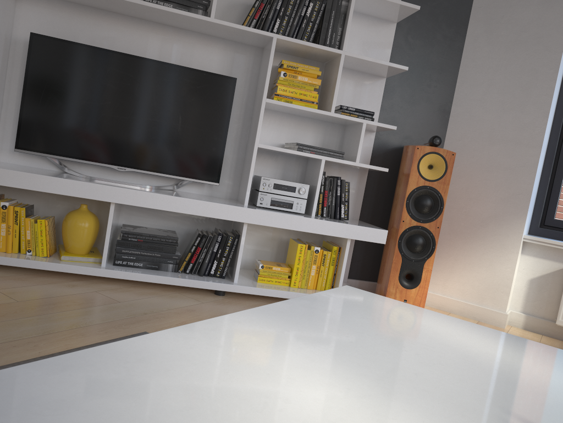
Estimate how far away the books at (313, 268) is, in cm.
291.1
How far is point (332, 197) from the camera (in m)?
2.932
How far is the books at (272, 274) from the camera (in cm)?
286.5
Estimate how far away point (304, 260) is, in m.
2.893
